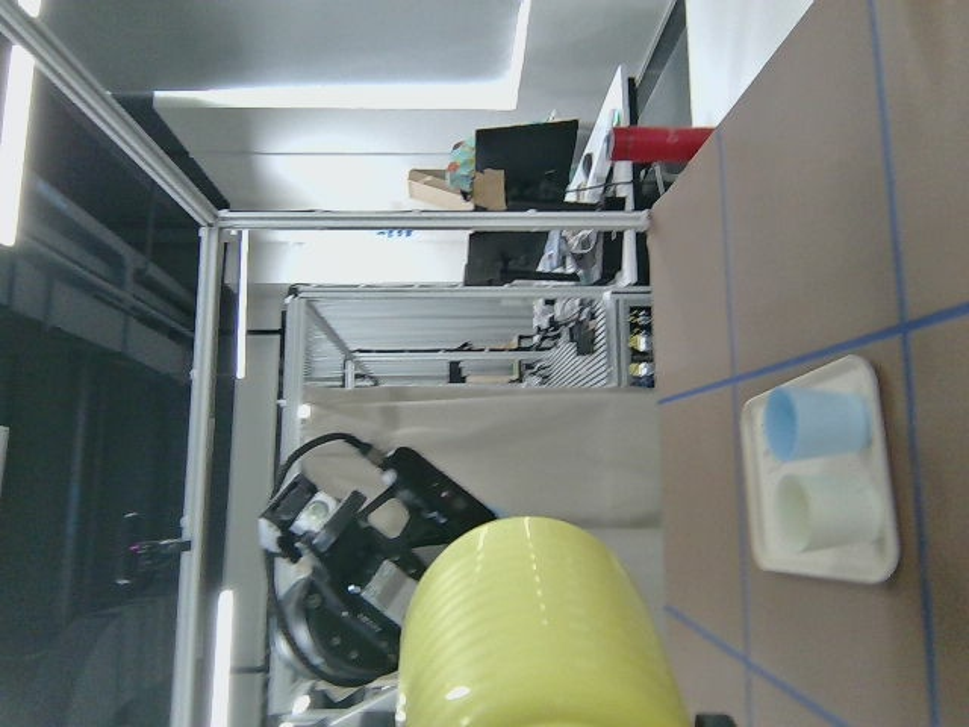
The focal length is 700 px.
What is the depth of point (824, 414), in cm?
68.4
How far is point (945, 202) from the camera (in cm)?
59.1
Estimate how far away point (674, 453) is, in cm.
133.5
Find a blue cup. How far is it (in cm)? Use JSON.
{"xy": [809, 423], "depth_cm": 68.0}
